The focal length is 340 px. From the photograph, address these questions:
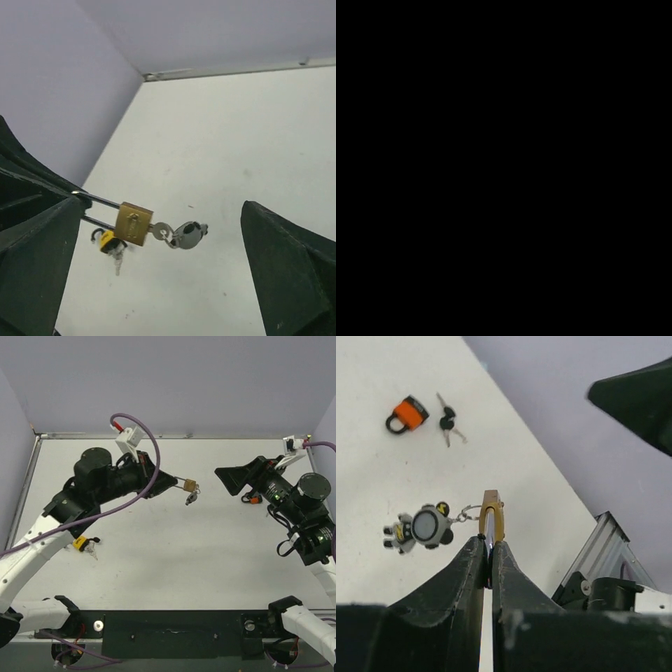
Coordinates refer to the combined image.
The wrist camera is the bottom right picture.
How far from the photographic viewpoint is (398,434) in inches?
21.30

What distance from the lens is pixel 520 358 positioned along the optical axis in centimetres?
73.3

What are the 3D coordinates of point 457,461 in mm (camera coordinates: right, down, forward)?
(-80, -74, 597)

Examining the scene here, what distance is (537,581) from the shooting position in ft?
2.002

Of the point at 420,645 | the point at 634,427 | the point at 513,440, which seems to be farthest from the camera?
the point at 513,440

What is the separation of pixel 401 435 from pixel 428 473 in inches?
2.96

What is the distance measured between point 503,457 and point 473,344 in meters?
0.294

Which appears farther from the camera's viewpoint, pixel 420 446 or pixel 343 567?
pixel 420 446

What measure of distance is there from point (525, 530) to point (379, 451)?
0.290 meters

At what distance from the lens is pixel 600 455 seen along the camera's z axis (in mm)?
753

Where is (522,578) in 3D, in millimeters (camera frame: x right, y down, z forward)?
(5, 21, 97)

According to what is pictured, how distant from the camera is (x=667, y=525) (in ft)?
2.481

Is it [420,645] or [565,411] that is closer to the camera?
[420,645]

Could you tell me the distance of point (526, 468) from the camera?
70.3cm

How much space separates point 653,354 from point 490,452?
338 millimetres

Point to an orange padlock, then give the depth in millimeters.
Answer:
(407, 413), 542 millimeters

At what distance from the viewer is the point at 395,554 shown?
468mm

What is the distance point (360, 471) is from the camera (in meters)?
0.481
